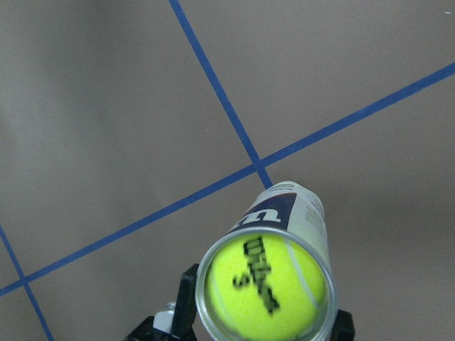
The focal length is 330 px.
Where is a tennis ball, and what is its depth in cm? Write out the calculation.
Pixel: (266, 289)
Opposite edges: (205, 287), (325, 287)
Size in pixels = 325 − 205 = 120 px
Actual size ≈ 6.3 cm
Depth = focal length × actual size / size in pixels = 330 × 6.3 / 120 = 17.3 cm
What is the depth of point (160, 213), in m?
0.421
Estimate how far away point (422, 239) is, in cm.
34.0
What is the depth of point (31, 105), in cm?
46.1
